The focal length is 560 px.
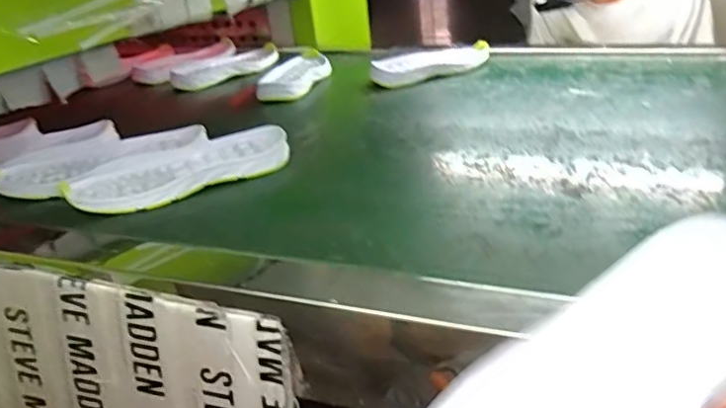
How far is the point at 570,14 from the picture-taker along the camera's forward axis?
1326 millimetres

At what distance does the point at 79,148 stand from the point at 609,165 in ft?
1.898

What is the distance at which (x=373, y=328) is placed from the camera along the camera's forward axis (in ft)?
1.162

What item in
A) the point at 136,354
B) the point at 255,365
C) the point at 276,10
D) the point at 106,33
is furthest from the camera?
the point at 276,10

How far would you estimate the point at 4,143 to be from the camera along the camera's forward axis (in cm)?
71.8

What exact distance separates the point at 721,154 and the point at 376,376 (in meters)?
0.401

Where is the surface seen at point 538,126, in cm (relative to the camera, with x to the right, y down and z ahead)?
(20.1, -8.8, 62.4)

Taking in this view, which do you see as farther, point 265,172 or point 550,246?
point 265,172

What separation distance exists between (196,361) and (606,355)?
11.32 inches

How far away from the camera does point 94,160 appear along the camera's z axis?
65.4 centimetres

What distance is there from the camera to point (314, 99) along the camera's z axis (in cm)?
86.2

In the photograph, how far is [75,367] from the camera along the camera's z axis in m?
0.483

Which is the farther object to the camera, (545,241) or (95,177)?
(95,177)

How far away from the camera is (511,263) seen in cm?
39.6

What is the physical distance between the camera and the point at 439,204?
0.484 m

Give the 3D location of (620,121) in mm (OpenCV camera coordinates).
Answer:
(291, -94, 608)

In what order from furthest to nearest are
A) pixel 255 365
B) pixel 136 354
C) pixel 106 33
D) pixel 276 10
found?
pixel 276 10 > pixel 106 33 > pixel 136 354 > pixel 255 365

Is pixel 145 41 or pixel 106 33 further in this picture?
pixel 145 41

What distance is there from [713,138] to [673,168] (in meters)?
0.091

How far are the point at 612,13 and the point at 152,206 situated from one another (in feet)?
3.942

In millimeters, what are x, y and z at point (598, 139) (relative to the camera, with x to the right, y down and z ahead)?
(248, -68, 572)

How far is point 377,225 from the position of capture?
1.532ft

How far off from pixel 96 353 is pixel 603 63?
75.1 cm
